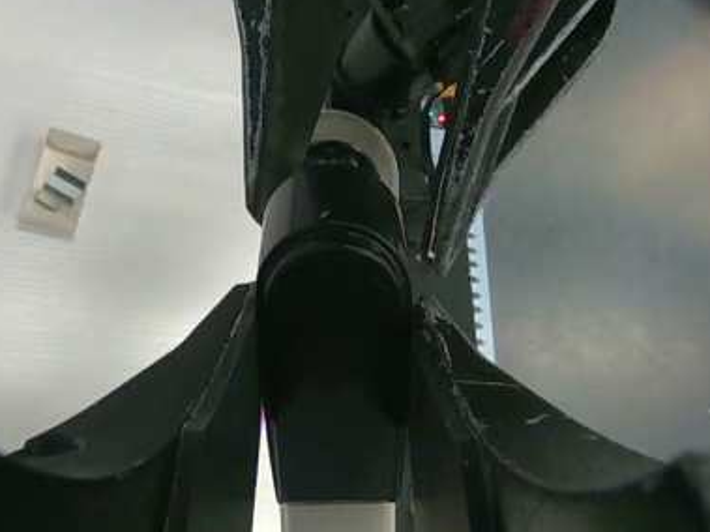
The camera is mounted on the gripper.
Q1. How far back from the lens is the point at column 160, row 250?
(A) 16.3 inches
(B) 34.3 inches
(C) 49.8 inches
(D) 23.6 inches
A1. (A) 16.3 inches

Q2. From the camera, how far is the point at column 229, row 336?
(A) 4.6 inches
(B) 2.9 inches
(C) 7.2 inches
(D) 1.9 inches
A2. (A) 4.6 inches

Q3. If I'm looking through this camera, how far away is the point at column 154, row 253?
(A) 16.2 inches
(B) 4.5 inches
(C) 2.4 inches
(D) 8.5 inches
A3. (A) 16.2 inches

